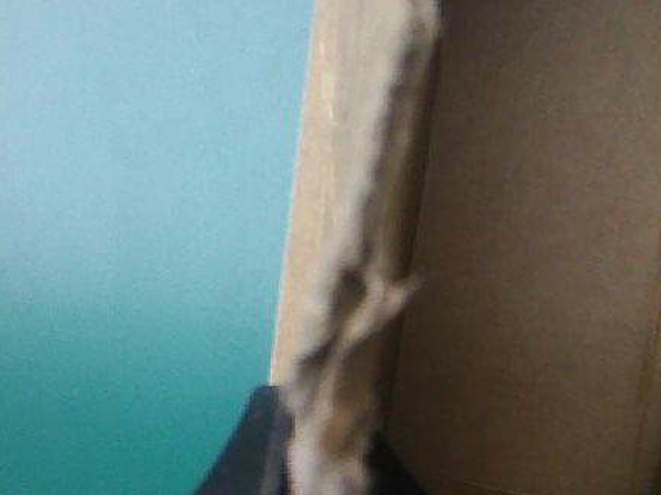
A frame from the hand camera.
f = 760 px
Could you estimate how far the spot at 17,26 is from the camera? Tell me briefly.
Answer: It's 17.4 in away.
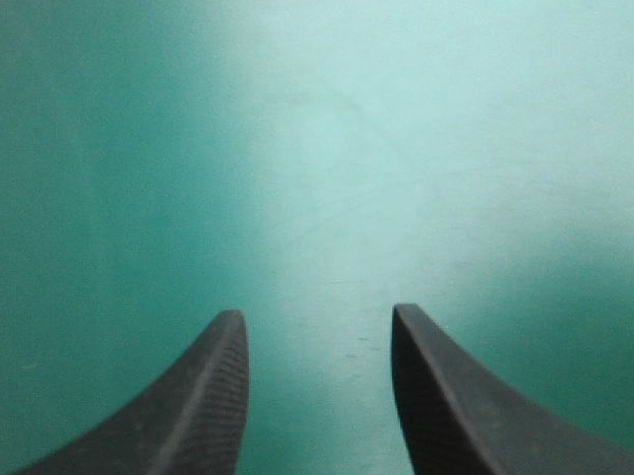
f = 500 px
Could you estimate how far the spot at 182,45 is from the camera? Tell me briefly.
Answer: It's 15.7 in away.
